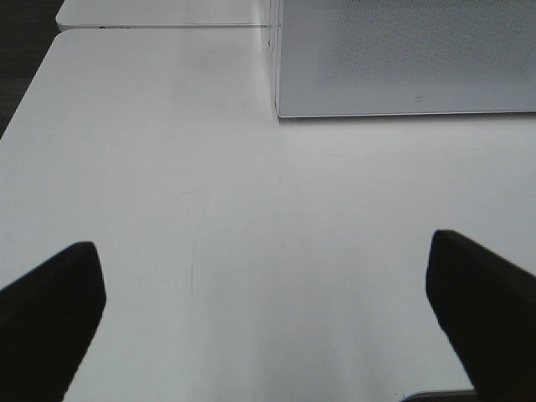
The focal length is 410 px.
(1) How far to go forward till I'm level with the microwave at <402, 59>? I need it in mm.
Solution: roughly 388 mm
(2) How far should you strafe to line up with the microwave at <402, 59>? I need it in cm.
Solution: 16 cm right
